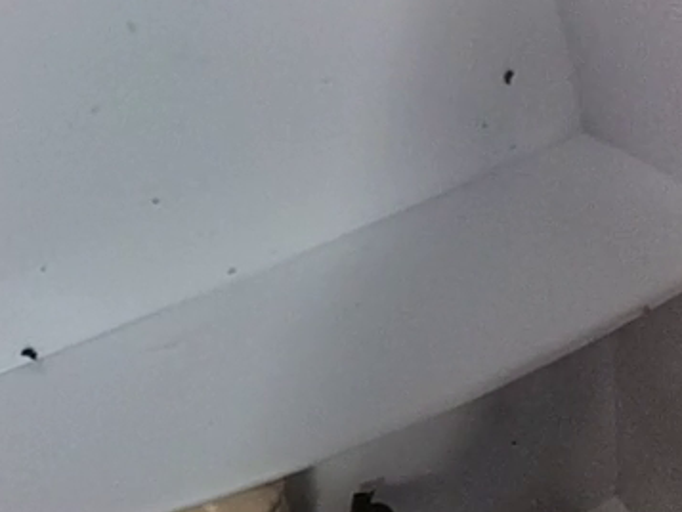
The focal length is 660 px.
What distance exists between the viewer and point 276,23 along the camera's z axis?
6.4 centimetres

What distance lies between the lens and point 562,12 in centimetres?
7.0

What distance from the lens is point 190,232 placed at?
72 mm

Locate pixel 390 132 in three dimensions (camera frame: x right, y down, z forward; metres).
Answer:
(0.006, -0.014, 0.072)

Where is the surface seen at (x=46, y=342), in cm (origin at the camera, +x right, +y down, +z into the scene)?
(-3.6, 1.1, 7.5)

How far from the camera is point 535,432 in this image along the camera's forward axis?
101mm

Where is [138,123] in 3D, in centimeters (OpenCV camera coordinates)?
(-2.1, -1.4, 6.5)

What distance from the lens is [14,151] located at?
0.063 m

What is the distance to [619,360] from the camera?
0.096 meters

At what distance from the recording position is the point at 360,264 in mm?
72

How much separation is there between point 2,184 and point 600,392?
0.304 feet

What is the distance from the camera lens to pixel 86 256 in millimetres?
71

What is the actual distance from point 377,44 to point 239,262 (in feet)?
0.096

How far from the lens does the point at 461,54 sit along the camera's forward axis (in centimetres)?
7.0

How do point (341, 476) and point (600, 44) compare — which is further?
point (341, 476)

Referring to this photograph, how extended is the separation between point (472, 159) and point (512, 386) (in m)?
0.038

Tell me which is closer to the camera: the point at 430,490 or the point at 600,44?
the point at 600,44

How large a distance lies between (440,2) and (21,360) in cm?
6.6

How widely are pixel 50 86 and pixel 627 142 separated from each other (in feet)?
0.212

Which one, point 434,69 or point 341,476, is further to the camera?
point 341,476

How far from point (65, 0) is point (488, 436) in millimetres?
84
